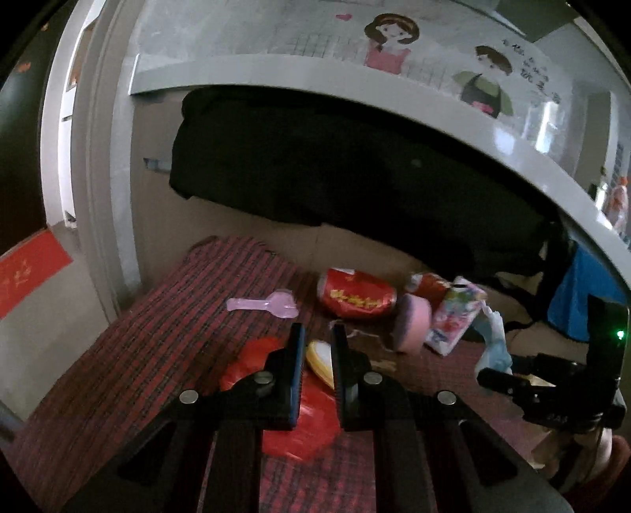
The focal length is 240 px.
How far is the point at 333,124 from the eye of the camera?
0.285m

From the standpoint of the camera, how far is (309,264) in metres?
0.411

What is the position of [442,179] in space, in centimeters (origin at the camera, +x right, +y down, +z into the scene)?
(16.6, -11.5, 27.3)

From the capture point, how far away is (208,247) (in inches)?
14.46

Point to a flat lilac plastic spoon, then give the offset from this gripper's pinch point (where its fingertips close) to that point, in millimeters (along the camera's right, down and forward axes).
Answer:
[264,304], offset (-69, 16, 193)

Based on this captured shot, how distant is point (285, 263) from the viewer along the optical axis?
40.5cm

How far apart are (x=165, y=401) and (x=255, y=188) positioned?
0.978 feet

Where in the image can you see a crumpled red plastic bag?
(312,418)

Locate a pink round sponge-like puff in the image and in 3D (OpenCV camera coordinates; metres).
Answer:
(410, 322), at (0.118, 0.068, 0.282)

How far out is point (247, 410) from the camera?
0.200 feet

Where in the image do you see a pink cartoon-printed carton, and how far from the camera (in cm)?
(454, 316), 30.4 cm

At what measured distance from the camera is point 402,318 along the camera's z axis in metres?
0.309

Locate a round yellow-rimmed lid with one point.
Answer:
(322, 357)

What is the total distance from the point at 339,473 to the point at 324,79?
0.439 m

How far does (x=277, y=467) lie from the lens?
0.510 feet

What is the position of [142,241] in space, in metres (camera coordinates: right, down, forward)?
(-0.461, -0.068, 0.525)

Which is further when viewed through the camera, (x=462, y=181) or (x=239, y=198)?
(x=239, y=198)

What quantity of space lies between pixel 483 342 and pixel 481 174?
0.296 metres

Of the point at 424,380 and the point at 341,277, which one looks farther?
the point at 341,277

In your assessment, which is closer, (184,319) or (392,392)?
(392,392)

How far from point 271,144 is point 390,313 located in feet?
0.975

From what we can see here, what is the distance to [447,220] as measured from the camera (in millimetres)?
285
